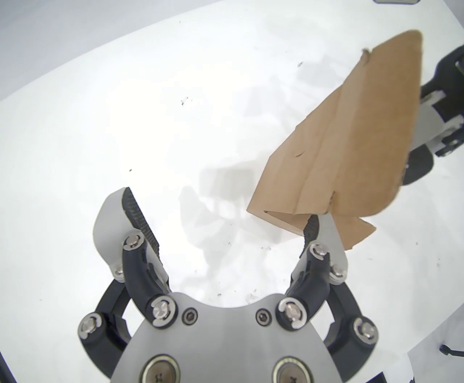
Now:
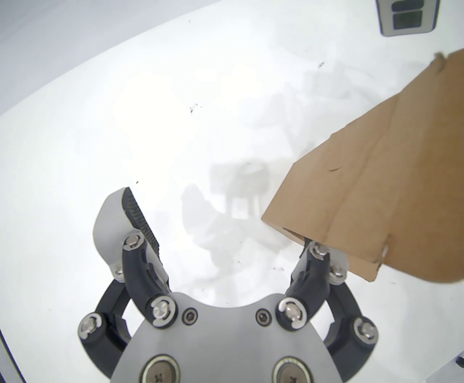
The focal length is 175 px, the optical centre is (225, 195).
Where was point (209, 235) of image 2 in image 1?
[203, 233]
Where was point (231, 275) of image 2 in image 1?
[224, 270]
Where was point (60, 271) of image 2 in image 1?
[56, 271]
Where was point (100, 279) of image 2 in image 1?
[96, 277]
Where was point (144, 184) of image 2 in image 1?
[141, 185]
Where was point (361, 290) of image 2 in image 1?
hidden
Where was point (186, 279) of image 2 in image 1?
[181, 276]
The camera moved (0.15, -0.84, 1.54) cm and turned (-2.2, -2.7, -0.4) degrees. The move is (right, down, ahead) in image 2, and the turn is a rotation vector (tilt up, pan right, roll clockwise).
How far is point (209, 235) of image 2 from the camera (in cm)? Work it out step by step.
In image 1: (203, 233)
Lens distortion: small
With the camera's turn undone = (203, 233) rotated by (2.2, 2.7, 0.4) degrees = (211, 226)
Parallax in y = 226 − 235 = -9 px, too small to triangulate
Depth by eye ≈ 20.5 cm
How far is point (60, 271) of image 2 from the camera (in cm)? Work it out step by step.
In image 1: (56, 271)
Lens distortion: too large to triangulate
Depth by eye ≈ 20.5 cm
